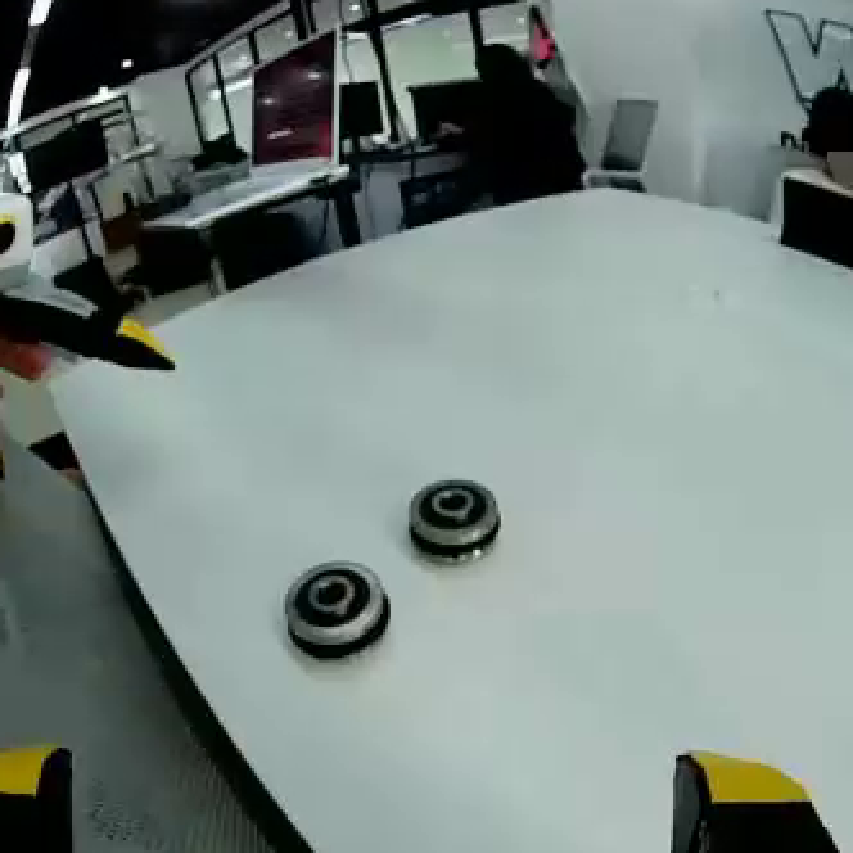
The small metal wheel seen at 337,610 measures 0.043 m across.
